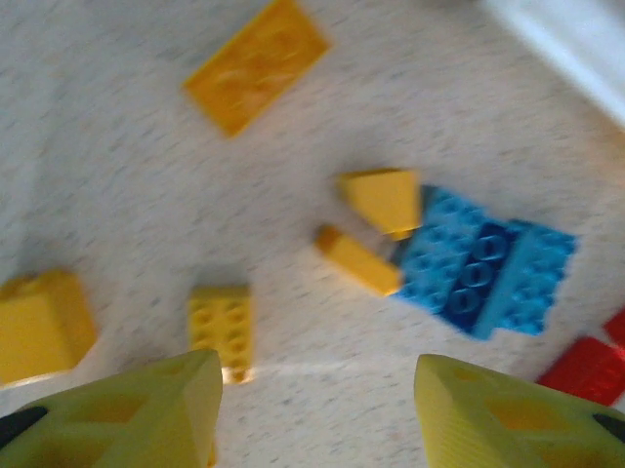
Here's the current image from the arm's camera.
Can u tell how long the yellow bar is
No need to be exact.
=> ~5 cm.
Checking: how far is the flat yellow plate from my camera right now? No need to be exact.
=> ~17 cm.
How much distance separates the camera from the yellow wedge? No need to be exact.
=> ~18 cm.
